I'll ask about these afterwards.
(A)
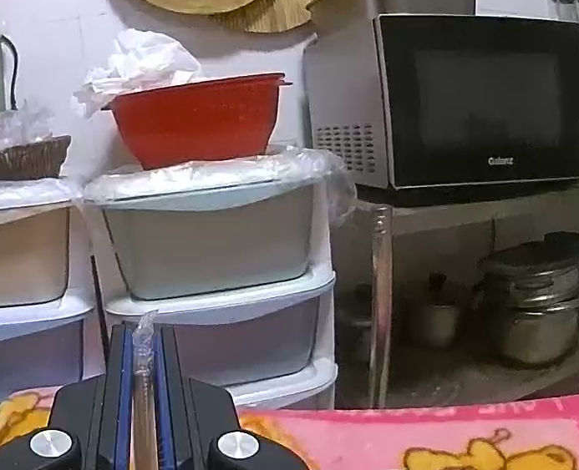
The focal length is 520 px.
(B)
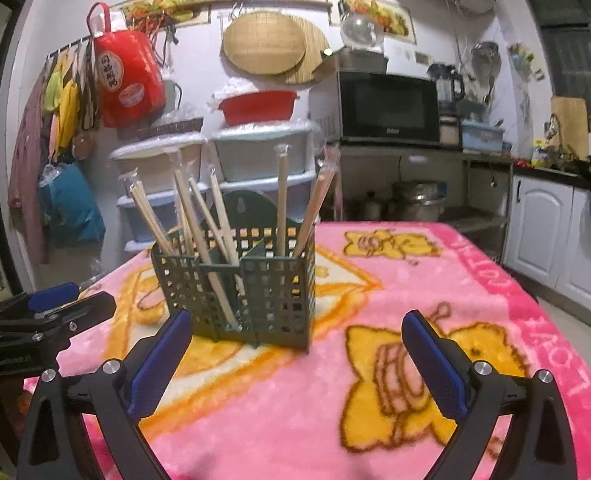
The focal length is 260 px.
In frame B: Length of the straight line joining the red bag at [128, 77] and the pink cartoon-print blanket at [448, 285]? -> 112 centimeters
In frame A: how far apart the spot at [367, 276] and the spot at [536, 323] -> 40 centimeters
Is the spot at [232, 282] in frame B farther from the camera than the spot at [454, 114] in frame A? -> no
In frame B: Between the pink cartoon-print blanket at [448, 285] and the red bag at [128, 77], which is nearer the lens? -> the pink cartoon-print blanket
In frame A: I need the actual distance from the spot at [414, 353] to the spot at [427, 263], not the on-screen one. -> 24 centimeters
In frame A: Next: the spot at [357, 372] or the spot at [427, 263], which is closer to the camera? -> the spot at [357, 372]
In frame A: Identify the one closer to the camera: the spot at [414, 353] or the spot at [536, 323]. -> the spot at [536, 323]
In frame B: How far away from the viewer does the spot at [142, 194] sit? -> 25 centimeters
